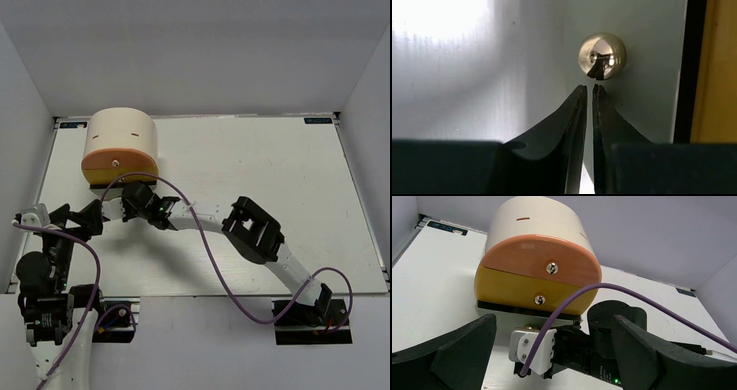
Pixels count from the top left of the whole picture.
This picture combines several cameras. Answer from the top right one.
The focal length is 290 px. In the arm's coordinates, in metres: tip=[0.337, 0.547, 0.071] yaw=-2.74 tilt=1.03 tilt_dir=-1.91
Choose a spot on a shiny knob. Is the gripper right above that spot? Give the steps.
Shiny knob: at (602, 56)
Going straight down, the gripper lands at: (532, 74)
Error right in the image ≈ -0.007 m, ignoring height (the point only appears right of the landing spot because of the viewpoint)
Error up in the image ≈ 0.022 m
Image right, in the arm's axes = (cos(yaw), sin(yaw)) = (cos(-2.74), sin(-2.74)) = (-0.920, -0.391)
Image up, in the arm's axes = (-sin(yaw), cos(yaw)) = (0.391, -0.920)
Move = error right · image right + error up · image up = -0.007 · (-0.920, -0.391) + 0.022 · (0.391, -0.920) = (0.015, -0.018) m
Goal = tip + move = (0.337, 0.547) + (0.015, -0.018) = (0.352, 0.529) m
Distance to move = √(0.015² + (-0.018)²) = 0.023 m
Lined up (within 0.02 m)? 0.023 ≥ 0.02, so no
